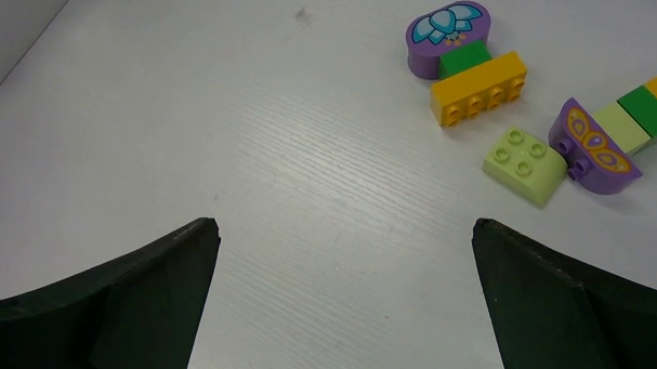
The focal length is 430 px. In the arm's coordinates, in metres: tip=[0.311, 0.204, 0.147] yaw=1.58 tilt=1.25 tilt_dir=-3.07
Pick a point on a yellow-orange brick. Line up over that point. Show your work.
Yellow-orange brick: pixel (494, 82)
Where the gripper would land: (385, 283)
Error right in the image ≈ 0.081 m
Error up in the image ≈ 0.125 m
Image right, in the arm's axes = (cos(yaw), sin(yaw)) = (cos(1.58), sin(1.58)) = (-0.009, 1.000)
Image up, in the arm's axes = (-sin(yaw), cos(yaw)) = (-1.000, -0.009)
Move = error right × image right + error up × image up = 0.081 × (-0.009, 1.000) + 0.125 × (-1.000, -0.009) = (-0.126, 0.080) m
Goal = tip + move = (0.311, 0.204) + (-0.126, 0.080) = (0.185, 0.284) m
Length of the move = √((-0.126)² + 0.080²) = 0.149 m
Lined up to begin with (within 0.02 m)? 0.149 ≥ 0.02, so no
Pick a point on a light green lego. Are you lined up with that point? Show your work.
Light green lego: pixel (521, 161)
Where the gripper would land: (385, 283)
Error right in the image ≈ 0.092 m
Error up in the image ≈ 0.071 m
Image right, in the arm's axes = (cos(yaw), sin(yaw)) = (cos(1.58), sin(1.58)) = (-0.009, 1.000)
Image up, in the arm's axes = (-sin(yaw), cos(yaw)) = (-1.000, -0.009)
Move = error right × image right + error up × image up = 0.092 × (-0.009, 1.000) + 0.071 × (-1.000, -0.009) = (-0.072, 0.091) m
Goal = tip + move = (0.311, 0.204) + (-0.072, 0.091) = (0.239, 0.295) m
Length of the move = √((-0.072)² + 0.091²) = 0.116 m
Lined up (within 0.02 m)? 0.116 ≥ 0.02, so no
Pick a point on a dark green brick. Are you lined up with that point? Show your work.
Dark green brick: pixel (470, 55)
Where the gripper would land: (385, 283)
Error right in the image ≈ 0.068 m
Error up in the image ≈ 0.149 m
Image right, in the arm's axes = (cos(yaw), sin(yaw)) = (cos(1.58), sin(1.58)) = (-0.009, 1.000)
Image up, in the arm's axes = (-sin(yaw), cos(yaw)) = (-1.000, -0.009)
Move = error right × image right + error up × image up = 0.068 × (-0.009, 1.000) + 0.149 × (-1.000, -0.009) = (-0.150, 0.067) m
Goal = tip + move = (0.311, 0.204) + (-0.150, 0.067) = (0.161, 0.271) m
Length of the move = √((-0.150)² + 0.067²) = 0.164 m
Lined up (within 0.02 m)? 0.164 ≥ 0.02, so no
